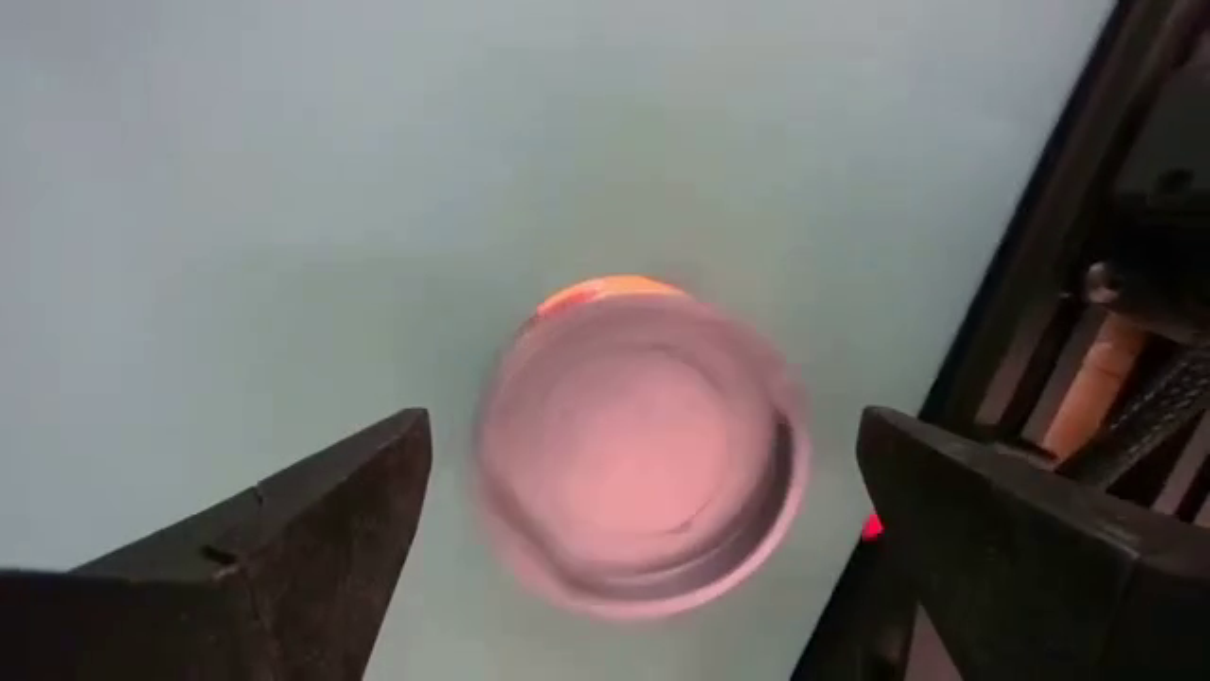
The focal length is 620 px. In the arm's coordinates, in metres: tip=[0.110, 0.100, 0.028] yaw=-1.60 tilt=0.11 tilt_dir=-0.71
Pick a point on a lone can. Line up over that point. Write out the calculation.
Lone can: at (641, 445)
Going straight down, the gripper lands at: (649, 407)
Offset right in the image: about -0.002 m
Offset up in the image: about -0.008 m
Image right, in the arm's axes = (cos(yaw), sin(yaw)) = (cos(-1.60), sin(-1.60)) = (-0.029, -1.000)
Image up, in the arm's axes = (-sin(yaw), cos(yaw)) = (1.000, -0.029)
Move = offset right * image right + offset up * image up = -0.002 * (-0.029, -1.000) + (-0.008) * (1.000, -0.029) = (-0.008, 0.002) m
Target = tip + move = (0.110, 0.100) + (-0.008, 0.002) = (0.102, 0.102) m
Distance to move = sqrt((-0.008)^2 + 0.002^2) = 0.008 m
Lined up before the move (within 0.02 m)? 0.008 < 0.02, so yes
